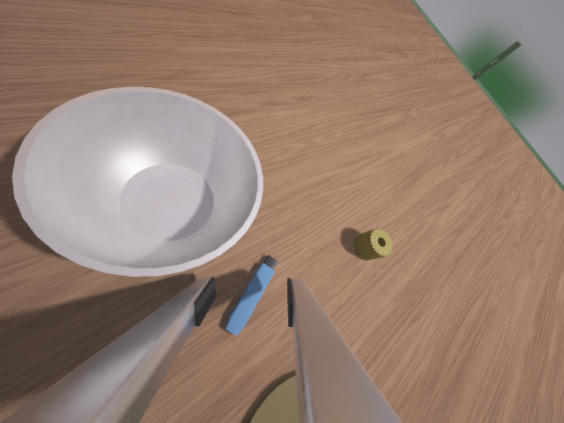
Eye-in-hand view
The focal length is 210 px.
I need to know whether the gear at (x=370, y=245) is less than 20 cm from the hand's fingertips. Reply YES or NO.
YES
I need to know whether the plug at (x=250, y=296) is less than 3 cm from the hand's fingertips. Reply YES or NO.
YES
I need to know whether the bowl at (x=137, y=181) is less than 5 cm from the hand's fingertips. Reply YES or NO.
NO
I need to know whether the spot at (x=226, y=268) is less than 1 cm from the hand's fingertips. Reply YES or NO.
NO
I need to know whether the spot at (x=202, y=27) is less than 30 cm from the hand's fingertips. Reply YES or NO.
YES
I need to know whether the spot at (x=138, y=113) is less than 5 cm from the hand's fingertips. Reply YES or NO.
NO
